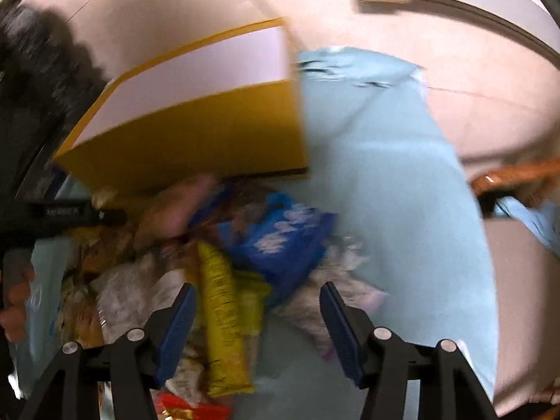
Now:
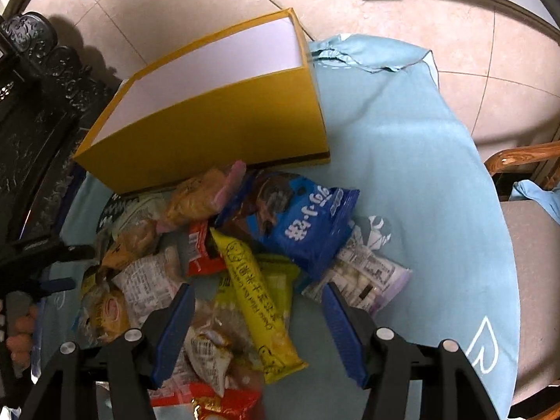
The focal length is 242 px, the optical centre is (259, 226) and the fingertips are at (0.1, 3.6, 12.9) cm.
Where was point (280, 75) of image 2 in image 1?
[263, 87]
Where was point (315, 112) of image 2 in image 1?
[296, 126]
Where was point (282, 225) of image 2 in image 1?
[254, 237]
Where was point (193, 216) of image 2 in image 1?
[169, 226]
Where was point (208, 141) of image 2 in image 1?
[187, 150]
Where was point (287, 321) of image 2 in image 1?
[255, 339]
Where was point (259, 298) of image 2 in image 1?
[227, 314]
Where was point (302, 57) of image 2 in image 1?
[287, 69]
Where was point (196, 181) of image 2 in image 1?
[173, 189]
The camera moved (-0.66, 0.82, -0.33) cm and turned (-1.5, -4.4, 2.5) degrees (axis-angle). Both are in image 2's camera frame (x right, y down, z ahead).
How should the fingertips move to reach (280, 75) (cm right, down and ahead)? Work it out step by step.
Same point in image 1: (263, 87)
Lens distortion: too large to triangulate
Estimated depth ≈ 15.9 cm
Right of the camera ≈ 1.6 cm
Down from the camera ≈ -11.6 cm
Offset = (right, down, depth) - fingertips = (1.6, -11.6, 15.9) - (0.1, 3.6, 12.9) = (1.5, -15.2, 3.0) cm
Would the fingertips close on that exact spot? no
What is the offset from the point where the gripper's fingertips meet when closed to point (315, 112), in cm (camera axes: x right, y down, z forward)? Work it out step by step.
Same point in image 1: (296, 126)
Lens distortion: too large to triangulate
Estimated depth ≈ 19.0 cm
Right of the camera ≈ 4.9 cm
Down from the camera ≈ -10.0 cm
Offset = (right, down, depth) - fingertips = (4.9, -10.0, 19.0) - (0.1, 3.6, 12.9) = (4.8, -13.6, 6.1) cm
Would the fingertips close on that exact spot? no
